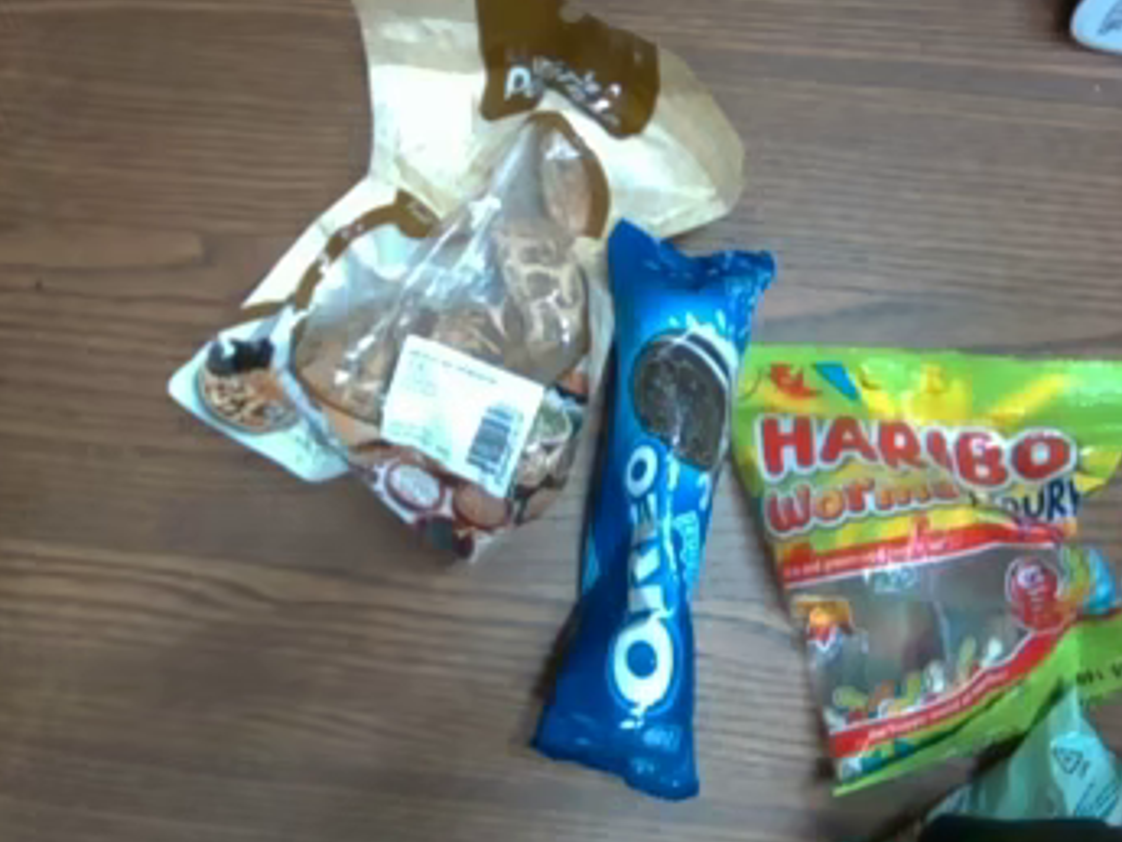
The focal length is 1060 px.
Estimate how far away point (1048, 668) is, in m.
0.358
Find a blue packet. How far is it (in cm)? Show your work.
Location: (616, 720)
Edges: (615, 770), (691, 259)
Apparent span = √((691 - 615)² + (770 - 259)²) = 517 px
Real span ≈ 18.0 cm
Distance = focal length · real span / apparent span = 1060 · 18.0 / 517 = 36.9 cm
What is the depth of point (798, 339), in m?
0.399
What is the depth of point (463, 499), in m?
0.353
